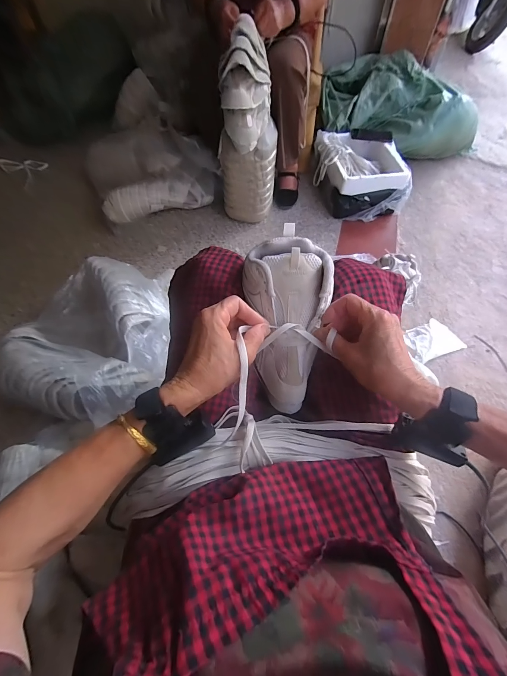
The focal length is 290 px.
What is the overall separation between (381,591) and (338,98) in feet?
5.509

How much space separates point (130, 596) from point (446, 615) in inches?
8.47

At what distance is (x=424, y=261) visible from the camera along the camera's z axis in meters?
1.106

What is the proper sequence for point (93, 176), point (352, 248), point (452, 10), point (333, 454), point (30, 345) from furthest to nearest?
point (452, 10)
point (93, 176)
point (352, 248)
point (30, 345)
point (333, 454)

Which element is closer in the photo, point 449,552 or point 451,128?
point 449,552

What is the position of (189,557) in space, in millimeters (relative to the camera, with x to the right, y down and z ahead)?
(-46, 157, 210)

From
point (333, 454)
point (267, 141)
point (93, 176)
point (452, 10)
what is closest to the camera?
point (333, 454)

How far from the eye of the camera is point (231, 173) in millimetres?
1011

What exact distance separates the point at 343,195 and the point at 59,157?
1323 millimetres

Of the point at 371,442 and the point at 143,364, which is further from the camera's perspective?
the point at 143,364

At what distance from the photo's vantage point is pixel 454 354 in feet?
2.994

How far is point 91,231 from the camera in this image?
3.843 feet

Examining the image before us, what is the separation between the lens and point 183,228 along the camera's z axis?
1.157 m

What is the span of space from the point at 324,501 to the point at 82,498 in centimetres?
21.4

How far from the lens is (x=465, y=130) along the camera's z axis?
1.229m

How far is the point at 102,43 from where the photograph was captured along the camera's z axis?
53.02 inches

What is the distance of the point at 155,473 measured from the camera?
33.1 cm

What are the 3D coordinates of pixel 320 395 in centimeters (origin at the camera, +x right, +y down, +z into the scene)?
(8.9, 7.6, 39.0)

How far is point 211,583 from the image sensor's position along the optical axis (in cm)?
19.6

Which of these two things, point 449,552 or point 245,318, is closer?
point 245,318

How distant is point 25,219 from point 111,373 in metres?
0.984

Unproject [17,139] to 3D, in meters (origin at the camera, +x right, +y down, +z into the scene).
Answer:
(-1.152, -0.970, 1.437)

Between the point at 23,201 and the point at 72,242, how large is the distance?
0.372 metres
